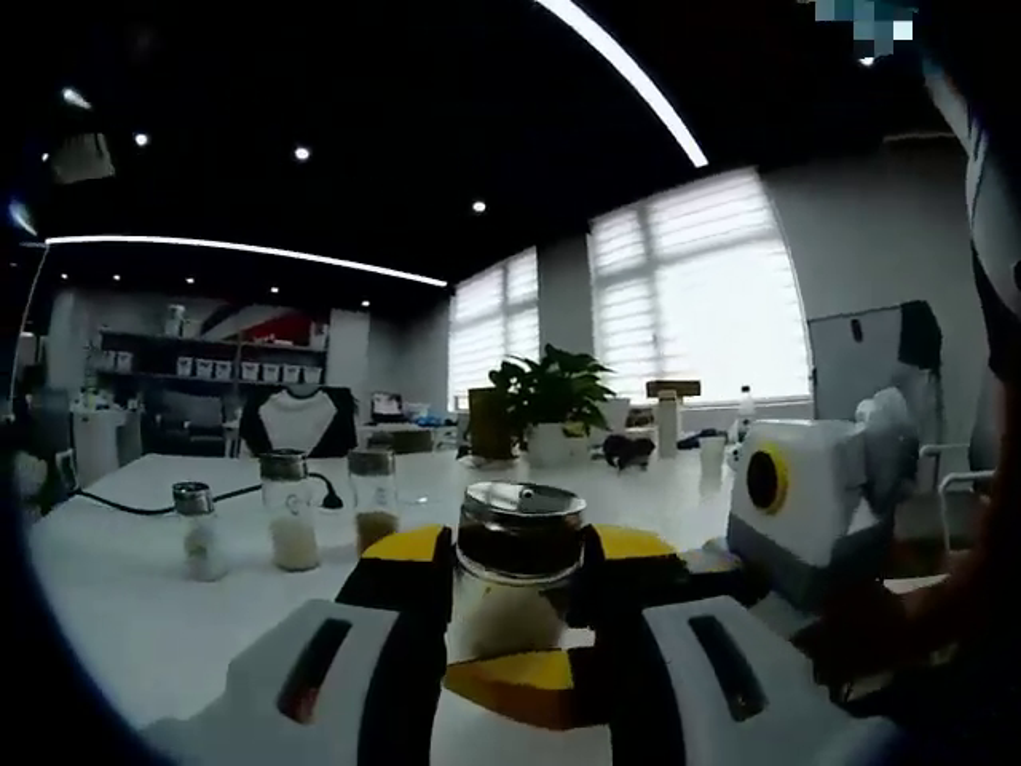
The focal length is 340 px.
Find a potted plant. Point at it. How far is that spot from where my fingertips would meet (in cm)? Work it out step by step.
Where the fingertips would meet: pixel (514, 508), depth ≈ 12.4 cm
Potted plant: pixel (554, 394), depth ≈ 97.7 cm
Forward = object depth - fingertip depth = 97.7 - 12.4 = 85.3 cm
Right of the fingertips ≈ 9.9 cm
Down from the fingertips ≈ -0.5 cm
Straight-line distance = √(forward² + right² + down²) = √(85.3² + 9.9² + (-0.5)²) = 85.9 cm
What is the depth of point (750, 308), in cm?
186.2
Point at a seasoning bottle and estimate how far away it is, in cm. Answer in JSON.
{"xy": [281, 466], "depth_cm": 25.0}
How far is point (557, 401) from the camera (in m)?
0.98
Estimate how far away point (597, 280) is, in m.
2.85
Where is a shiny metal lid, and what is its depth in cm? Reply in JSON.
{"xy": [519, 530], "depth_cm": 9.0}
